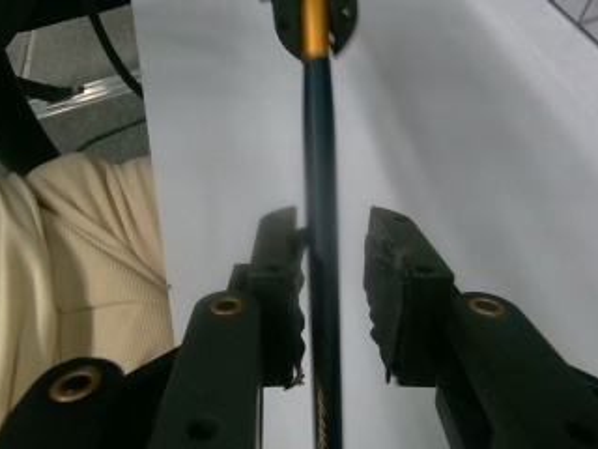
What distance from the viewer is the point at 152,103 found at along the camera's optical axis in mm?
314

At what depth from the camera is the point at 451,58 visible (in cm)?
29.0

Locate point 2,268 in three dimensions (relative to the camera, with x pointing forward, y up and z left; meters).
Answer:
(0.251, -0.028, 0.187)

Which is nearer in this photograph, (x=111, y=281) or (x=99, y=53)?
(x=111, y=281)

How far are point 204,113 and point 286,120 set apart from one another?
0.211ft

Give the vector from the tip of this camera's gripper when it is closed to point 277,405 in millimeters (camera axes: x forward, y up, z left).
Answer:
(87, -82, 18)

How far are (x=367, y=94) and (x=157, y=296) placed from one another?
0.208 metres

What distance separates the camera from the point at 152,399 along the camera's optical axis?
0.213ft

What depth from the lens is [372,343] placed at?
20.7 cm

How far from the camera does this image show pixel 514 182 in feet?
0.778

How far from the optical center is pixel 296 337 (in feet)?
0.258

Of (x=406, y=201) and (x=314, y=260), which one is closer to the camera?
(x=314, y=260)

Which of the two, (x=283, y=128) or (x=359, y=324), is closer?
(x=359, y=324)

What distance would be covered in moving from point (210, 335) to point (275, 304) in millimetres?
16

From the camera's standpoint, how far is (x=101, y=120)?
51.62 inches

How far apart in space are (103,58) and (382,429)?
1.637 m

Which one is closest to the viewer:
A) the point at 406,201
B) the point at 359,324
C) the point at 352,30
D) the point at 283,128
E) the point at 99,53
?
the point at 352,30

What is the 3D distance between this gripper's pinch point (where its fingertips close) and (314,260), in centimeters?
2.6

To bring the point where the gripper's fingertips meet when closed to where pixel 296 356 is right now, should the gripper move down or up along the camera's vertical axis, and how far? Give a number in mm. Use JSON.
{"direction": "down", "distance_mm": 19}

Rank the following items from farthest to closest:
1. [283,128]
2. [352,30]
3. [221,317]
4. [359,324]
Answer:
[283,128] → [359,324] → [352,30] → [221,317]

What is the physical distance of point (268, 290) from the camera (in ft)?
0.247

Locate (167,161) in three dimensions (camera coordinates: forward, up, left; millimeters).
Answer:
(284, 44, 93)

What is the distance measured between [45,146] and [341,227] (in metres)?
0.406

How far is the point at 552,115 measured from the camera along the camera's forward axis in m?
0.255

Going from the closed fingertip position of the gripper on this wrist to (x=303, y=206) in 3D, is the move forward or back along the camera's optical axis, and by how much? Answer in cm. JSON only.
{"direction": "forward", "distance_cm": 13.9}

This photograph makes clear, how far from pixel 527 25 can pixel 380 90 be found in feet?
0.392

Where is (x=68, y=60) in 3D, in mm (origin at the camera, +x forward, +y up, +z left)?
(1493, 611, 862)
